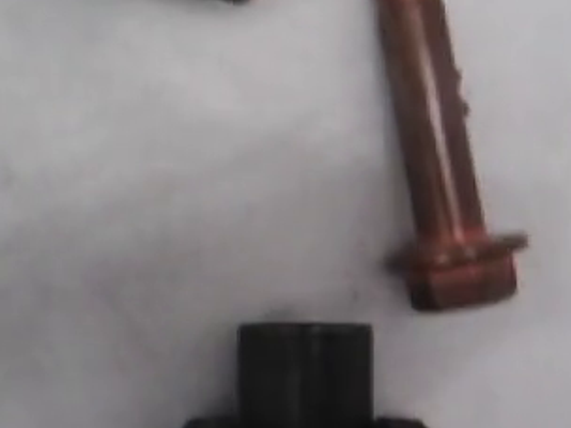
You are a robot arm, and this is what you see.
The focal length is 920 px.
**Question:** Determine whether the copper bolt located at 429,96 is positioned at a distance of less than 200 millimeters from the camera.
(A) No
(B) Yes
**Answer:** (B)

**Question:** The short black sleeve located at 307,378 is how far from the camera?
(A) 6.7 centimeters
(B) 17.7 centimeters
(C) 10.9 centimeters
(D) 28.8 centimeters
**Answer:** (C)

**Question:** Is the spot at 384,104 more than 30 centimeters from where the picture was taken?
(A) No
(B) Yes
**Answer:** (A)

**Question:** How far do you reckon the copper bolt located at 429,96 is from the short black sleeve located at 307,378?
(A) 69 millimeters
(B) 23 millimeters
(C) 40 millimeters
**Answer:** (C)

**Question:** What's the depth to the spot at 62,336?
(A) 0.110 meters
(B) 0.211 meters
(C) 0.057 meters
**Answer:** (A)

